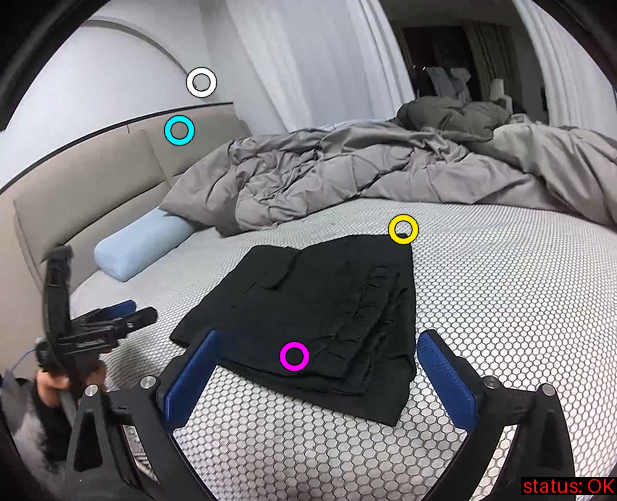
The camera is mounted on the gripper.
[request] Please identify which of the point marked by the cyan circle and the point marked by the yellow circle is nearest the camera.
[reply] The point marked by the yellow circle
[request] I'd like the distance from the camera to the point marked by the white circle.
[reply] Roughly 56 inches
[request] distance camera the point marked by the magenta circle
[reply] Roughly 9 inches
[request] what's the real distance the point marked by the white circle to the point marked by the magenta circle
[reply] Roughly 89 inches
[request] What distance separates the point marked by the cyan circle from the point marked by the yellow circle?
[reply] Roughly 67 inches
